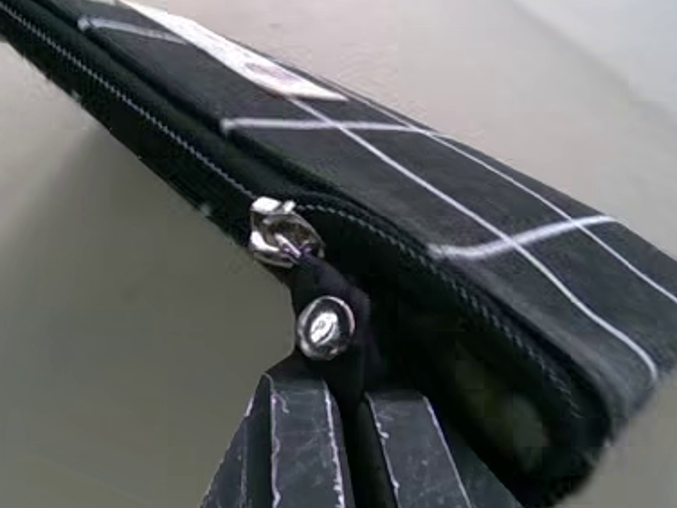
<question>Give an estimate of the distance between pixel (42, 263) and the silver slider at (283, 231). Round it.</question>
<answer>0.16 meters</answer>
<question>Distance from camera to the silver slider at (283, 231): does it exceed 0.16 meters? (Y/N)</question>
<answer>N</answer>
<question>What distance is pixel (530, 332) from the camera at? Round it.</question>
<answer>0.08 meters</answer>
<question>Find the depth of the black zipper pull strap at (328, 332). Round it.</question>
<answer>0.08 meters</answer>
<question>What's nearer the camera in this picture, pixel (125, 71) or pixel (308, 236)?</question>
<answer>pixel (308, 236)</answer>
